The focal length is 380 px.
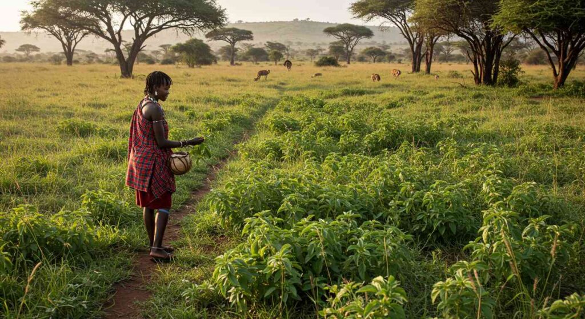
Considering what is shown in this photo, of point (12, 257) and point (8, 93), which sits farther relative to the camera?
point (8, 93)

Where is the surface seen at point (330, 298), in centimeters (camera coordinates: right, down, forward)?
(27, 97, 263)

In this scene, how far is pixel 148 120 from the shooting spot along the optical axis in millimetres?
3688

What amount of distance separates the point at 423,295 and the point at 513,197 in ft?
5.54

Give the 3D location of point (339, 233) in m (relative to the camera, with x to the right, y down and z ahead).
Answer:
(0.41, 0.63, 3.24)

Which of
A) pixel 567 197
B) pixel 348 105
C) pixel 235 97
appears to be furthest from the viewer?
pixel 235 97

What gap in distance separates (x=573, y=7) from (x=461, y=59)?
62.8m

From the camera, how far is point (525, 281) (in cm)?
306

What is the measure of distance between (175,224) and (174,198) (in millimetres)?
781

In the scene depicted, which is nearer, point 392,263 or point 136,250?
point 392,263

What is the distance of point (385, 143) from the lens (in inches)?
305

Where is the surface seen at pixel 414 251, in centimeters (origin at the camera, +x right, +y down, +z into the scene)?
(124, 94, 384)

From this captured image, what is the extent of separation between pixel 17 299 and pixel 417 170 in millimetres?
4648

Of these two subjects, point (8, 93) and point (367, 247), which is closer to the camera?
point (367, 247)

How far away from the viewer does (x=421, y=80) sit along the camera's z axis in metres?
21.7

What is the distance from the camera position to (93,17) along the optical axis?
87.4ft

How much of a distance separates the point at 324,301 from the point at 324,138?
4.77m

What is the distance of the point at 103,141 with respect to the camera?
7828 millimetres

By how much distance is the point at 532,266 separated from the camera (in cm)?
294

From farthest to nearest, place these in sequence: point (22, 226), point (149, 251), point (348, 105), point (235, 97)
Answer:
point (235, 97)
point (348, 105)
point (149, 251)
point (22, 226)

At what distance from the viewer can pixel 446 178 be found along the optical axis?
5.63 m

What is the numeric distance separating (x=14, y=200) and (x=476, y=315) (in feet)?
17.3

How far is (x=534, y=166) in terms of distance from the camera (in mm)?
5957
